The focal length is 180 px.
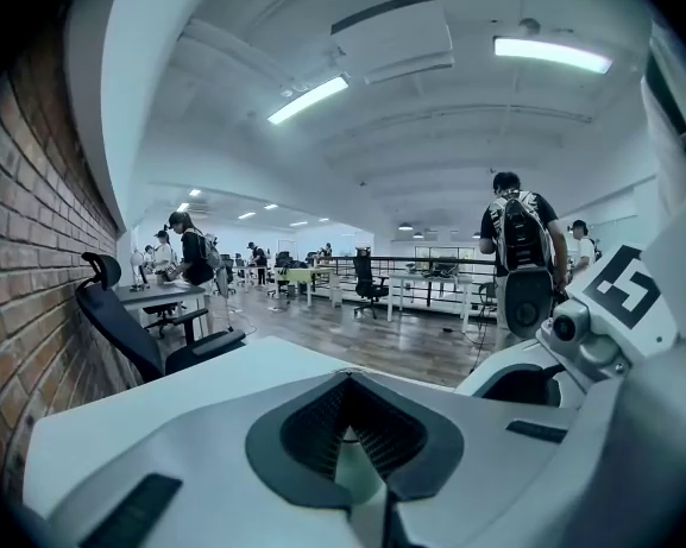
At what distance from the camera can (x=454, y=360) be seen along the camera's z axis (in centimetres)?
154.8

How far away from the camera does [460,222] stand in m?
5.132

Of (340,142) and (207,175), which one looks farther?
(340,142)

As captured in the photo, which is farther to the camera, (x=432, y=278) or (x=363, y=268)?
(x=363, y=268)

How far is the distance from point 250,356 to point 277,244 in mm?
4903

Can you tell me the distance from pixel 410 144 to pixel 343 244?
3091mm

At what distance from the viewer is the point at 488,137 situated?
249.6 cm

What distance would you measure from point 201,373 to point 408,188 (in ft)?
19.553

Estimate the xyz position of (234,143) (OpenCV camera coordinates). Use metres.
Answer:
(-1.809, -2.180, 2.412)

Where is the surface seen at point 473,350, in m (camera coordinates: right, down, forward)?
(1.533, 0.888, 1.705)

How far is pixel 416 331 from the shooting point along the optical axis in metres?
2.362

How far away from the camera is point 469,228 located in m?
5.036

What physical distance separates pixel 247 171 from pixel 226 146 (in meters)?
0.560

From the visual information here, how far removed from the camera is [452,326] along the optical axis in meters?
2.450

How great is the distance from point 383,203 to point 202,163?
4.954 meters

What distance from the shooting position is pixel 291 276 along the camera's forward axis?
148.86 inches

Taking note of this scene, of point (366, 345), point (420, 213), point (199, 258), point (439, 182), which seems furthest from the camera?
point (420, 213)

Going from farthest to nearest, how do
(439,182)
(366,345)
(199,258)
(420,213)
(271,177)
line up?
1. (420,213)
2. (439,182)
3. (271,177)
4. (366,345)
5. (199,258)

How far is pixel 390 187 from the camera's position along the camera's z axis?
5045mm

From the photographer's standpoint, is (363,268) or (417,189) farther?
(417,189)

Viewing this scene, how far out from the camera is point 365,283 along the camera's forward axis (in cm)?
313.7

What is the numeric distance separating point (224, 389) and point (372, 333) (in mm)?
2241

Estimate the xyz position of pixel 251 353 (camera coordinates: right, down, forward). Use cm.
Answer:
(-22.0, 18.7, 38.4)
